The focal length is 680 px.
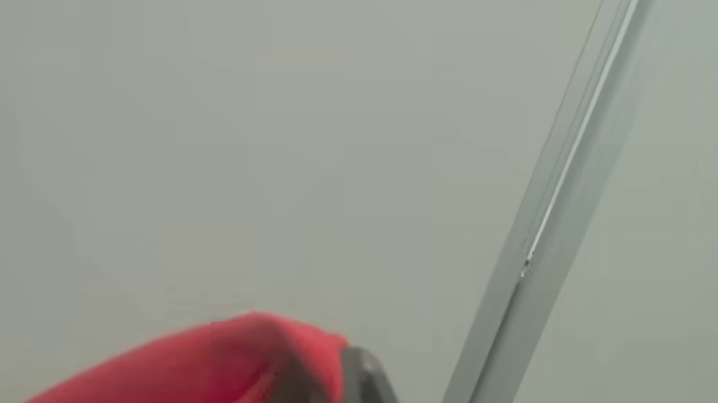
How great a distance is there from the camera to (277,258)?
63.3 cm

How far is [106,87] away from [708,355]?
675 millimetres

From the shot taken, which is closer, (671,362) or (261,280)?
(261,280)

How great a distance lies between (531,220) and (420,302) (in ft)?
0.467

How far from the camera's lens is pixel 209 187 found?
61.4 centimetres

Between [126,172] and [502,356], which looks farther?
[502,356]

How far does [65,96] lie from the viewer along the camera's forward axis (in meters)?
0.577

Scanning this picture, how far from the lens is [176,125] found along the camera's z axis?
0.605m

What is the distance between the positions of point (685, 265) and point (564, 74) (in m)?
0.243

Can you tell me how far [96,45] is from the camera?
23.02 inches

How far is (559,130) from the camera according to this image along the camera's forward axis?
2.304 ft

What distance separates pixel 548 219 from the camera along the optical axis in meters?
0.712

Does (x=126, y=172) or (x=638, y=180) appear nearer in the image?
(x=126, y=172)

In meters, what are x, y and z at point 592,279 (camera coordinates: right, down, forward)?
(0.245, 0.082, 0.716)

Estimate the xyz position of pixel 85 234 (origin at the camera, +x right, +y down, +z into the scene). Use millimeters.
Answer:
(-232, 28, 579)

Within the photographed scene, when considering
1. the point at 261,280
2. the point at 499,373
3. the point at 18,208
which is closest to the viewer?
the point at 18,208

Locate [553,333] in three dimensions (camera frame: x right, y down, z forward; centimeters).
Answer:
(20.6, 13.8, 71.1)

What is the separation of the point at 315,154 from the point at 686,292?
0.429 m

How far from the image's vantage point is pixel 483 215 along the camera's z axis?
2.289ft

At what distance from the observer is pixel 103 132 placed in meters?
0.585

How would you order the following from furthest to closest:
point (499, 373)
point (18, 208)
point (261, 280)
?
1. point (499, 373)
2. point (261, 280)
3. point (18, 208)

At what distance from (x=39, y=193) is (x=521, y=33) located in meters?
0.463

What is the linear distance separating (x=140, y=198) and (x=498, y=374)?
0.398 metres
